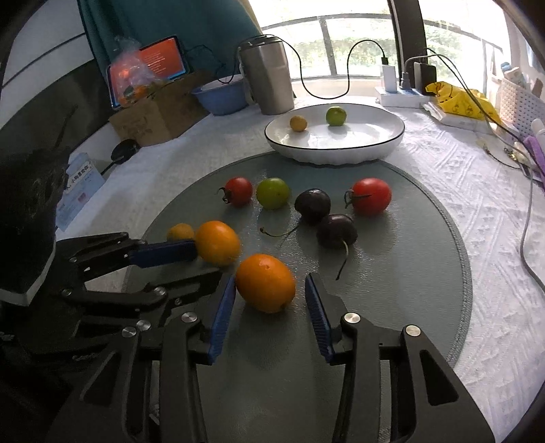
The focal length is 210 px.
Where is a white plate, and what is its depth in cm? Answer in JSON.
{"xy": [371, 131], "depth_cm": 23.8}
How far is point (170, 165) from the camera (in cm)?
33.9
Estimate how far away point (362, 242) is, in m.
0.142
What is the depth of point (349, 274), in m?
0.129
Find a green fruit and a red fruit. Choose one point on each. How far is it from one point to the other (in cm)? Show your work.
Green fruit: at (273, 191), depth ~ 17.5 cm
Red fruit: at (370, 196), depth ~ 14.0 cm
Difference in the image plane ~ 7.0 cm
Depth difference = 17.5 - 14.0 = 3.5 cm
Total distance = sqrt(difference in the image plane**2 + depth difference**2) = sqrt(7.0**2 + 3.5**2) = 7.8 cm
